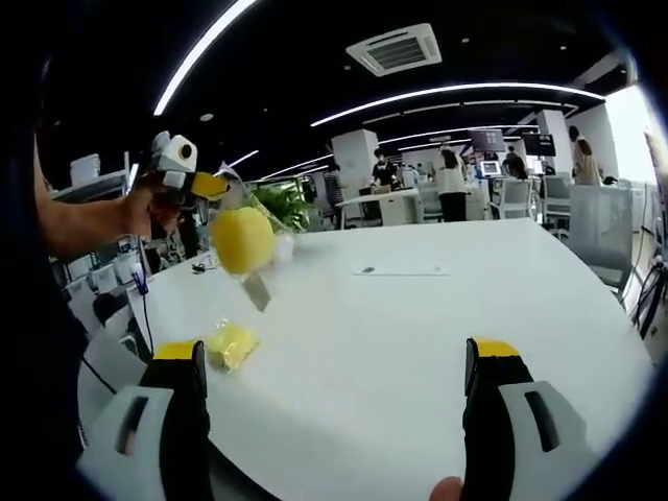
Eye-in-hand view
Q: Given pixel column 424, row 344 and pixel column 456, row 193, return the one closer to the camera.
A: Pixel column 424, row 344.
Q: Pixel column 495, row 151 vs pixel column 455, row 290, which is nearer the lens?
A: Pixel column 455, row 290.
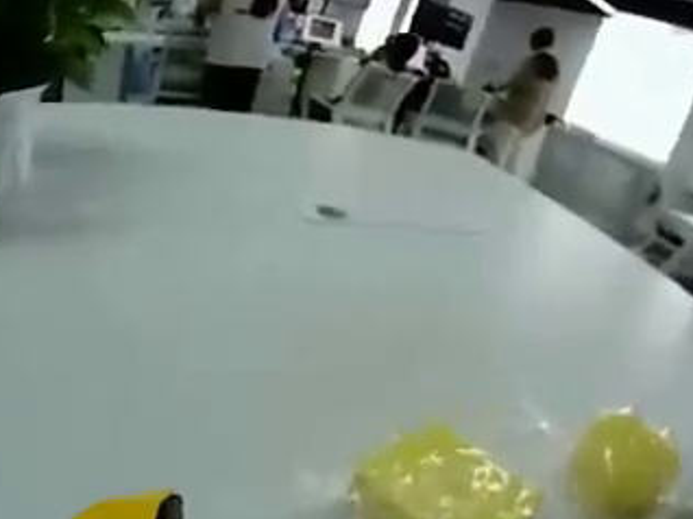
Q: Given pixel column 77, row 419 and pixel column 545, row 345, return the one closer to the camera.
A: Pixel column 77, row 419.
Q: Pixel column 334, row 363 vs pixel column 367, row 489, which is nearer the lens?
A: Pixel column 367, row 489.
